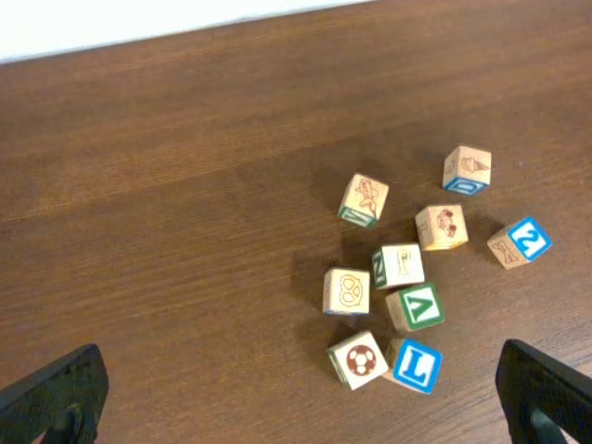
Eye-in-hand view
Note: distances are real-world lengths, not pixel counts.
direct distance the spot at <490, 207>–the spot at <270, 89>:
9.1 in
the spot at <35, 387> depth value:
2.8 in
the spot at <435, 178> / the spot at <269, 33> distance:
8.5 in
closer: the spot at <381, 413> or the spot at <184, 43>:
the spot at <381, 413>
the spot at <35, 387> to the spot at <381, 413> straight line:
11.0 in
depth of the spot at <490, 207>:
14.3 in
